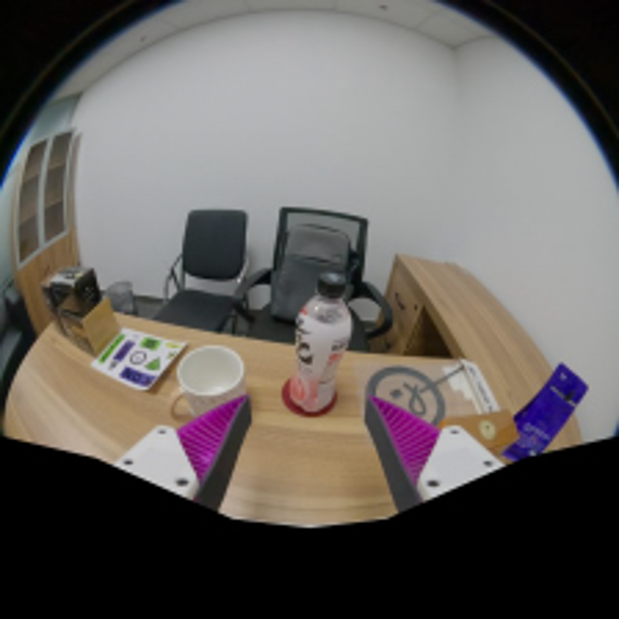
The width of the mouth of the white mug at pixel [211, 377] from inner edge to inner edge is 84 millimeters.
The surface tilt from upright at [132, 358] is 89 deg.
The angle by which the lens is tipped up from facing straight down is 58 deg.
